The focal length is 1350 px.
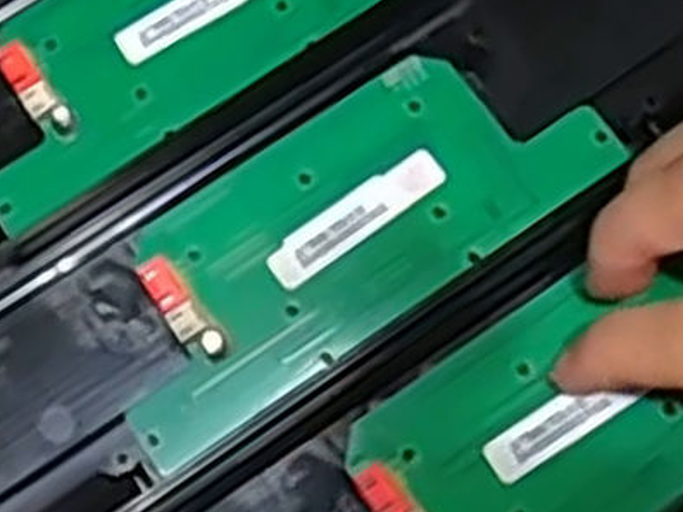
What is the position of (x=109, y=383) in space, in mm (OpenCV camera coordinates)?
(-57, 31, 333)

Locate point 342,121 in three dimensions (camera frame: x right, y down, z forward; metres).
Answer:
(0.000, -0.034, 0.344)

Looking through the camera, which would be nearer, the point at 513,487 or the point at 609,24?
the point at 513,487

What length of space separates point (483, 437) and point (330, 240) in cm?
5.9

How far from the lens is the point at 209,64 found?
348 mm

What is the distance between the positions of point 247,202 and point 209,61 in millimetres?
40

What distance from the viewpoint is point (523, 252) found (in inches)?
13.07

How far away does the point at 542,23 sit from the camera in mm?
359

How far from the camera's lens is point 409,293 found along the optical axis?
13.12 inches

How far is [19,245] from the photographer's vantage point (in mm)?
332

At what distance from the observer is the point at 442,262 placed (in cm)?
33.4

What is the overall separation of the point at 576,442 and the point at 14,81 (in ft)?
0.534

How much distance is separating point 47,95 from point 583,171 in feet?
0.443

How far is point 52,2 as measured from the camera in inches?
13.71

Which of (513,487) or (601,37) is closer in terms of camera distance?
(513,487)

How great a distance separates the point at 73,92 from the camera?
343 mm

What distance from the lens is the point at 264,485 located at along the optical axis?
1.054ft

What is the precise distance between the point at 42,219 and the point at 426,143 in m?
0.098

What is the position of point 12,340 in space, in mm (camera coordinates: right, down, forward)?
(-81, 21, 332)

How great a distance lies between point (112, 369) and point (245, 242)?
0.045 m
